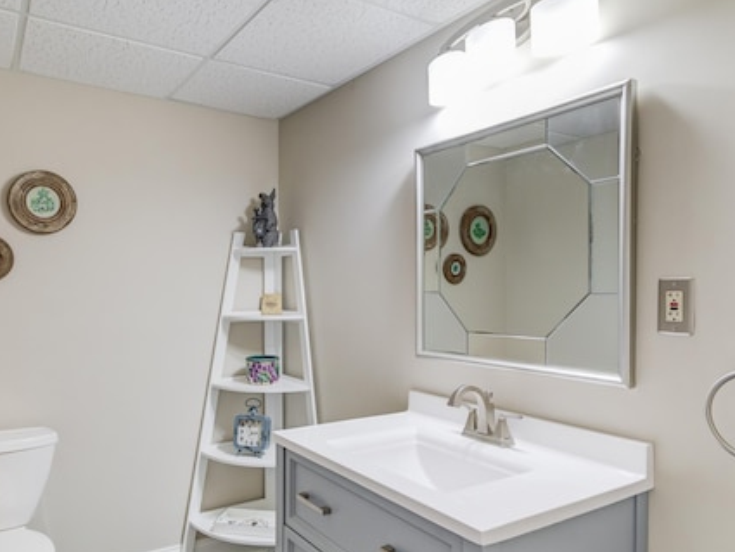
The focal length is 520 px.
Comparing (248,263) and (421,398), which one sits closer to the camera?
(421,398)

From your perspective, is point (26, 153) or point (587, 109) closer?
point (587, 109)

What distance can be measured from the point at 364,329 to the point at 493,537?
1.26 m

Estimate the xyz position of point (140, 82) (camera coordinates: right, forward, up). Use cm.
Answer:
(-97, 214, 83)

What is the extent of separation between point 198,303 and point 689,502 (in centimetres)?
197

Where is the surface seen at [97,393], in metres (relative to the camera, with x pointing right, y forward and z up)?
(-1.18, 2.13, -0.52)

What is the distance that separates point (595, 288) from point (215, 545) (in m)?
2.08

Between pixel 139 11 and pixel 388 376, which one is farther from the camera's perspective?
pixel 388 376

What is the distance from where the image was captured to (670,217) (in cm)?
131

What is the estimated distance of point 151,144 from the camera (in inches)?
91.4

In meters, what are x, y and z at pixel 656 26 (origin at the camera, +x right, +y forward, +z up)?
(0.66, 1.34, 0.58)

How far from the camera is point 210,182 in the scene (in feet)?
8.19

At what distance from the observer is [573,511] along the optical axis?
114 centimetres

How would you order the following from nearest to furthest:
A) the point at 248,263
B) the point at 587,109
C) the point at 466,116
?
the point at 587,109 < the point at 466,116 < the point at 248,263

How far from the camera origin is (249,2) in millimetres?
1611

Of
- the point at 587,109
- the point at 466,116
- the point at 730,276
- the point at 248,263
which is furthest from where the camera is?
the point at 248,263

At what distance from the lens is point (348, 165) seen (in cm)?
227

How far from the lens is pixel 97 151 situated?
2173 millimetres

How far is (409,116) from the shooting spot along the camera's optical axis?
1.99m

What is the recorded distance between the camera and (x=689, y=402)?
49.7 inches

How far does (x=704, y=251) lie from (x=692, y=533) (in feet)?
2.05

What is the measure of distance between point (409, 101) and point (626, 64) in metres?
0.78

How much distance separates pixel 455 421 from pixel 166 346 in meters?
1.37
